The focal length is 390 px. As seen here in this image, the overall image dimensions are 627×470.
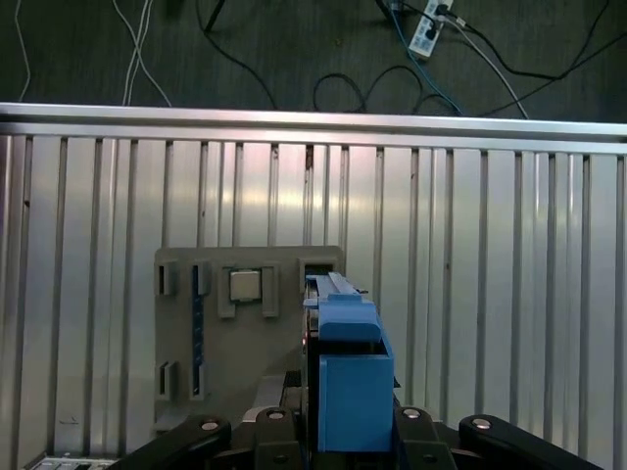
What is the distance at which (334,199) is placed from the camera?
44.0 cm

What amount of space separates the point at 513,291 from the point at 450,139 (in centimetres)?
18.8

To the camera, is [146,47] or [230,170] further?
[146,47]

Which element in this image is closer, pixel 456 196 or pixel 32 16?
pixel 456 196

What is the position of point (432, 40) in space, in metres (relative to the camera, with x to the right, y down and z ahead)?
(0.402, -0.661, 1.280)

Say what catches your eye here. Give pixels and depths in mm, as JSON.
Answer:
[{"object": "bench", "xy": [490, 246], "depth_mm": 441}, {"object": "square chip", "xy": [246, 286], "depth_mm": 419}, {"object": "disk", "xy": [348, 383], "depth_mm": 110}]

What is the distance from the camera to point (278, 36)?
1.289 metres

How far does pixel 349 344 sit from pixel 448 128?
392 millimetres

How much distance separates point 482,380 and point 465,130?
0.285 m

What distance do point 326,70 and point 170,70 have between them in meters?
0.521

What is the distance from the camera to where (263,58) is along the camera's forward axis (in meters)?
1.289

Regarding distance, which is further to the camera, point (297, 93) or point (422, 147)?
point (297, 93)

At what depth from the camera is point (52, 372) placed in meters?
0.433

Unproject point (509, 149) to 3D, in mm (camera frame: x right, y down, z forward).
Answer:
(228, -103, 443)

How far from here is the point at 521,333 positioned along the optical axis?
43.7 centimetres

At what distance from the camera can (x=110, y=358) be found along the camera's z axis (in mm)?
432

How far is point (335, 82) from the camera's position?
1.290m

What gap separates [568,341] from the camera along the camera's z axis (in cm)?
43.9
